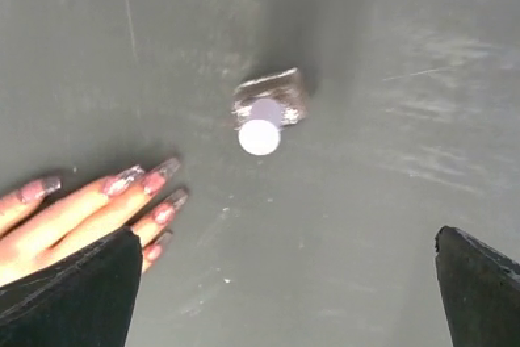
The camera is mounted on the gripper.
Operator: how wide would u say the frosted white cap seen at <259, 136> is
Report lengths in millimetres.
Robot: 17 mm
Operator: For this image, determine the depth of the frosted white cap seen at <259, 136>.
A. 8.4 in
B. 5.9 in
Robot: A
